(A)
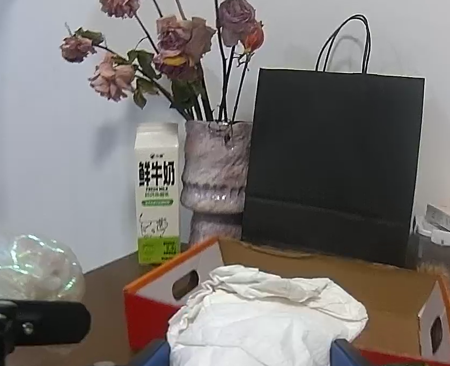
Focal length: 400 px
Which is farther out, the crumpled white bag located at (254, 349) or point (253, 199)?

point (253, 199)

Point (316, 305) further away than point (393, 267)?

no

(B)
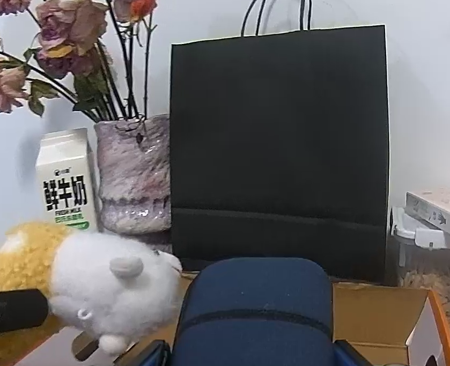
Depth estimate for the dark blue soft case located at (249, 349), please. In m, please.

0.109

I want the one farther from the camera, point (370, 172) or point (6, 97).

point (6, 97)

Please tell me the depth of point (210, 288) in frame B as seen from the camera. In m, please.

0.141

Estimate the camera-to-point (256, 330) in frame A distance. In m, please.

0.134

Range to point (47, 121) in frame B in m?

0.719

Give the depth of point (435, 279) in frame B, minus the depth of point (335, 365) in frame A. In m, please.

0.251

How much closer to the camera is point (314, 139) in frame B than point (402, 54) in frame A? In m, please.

0.187

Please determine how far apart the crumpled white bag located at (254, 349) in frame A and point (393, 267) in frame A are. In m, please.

0.423

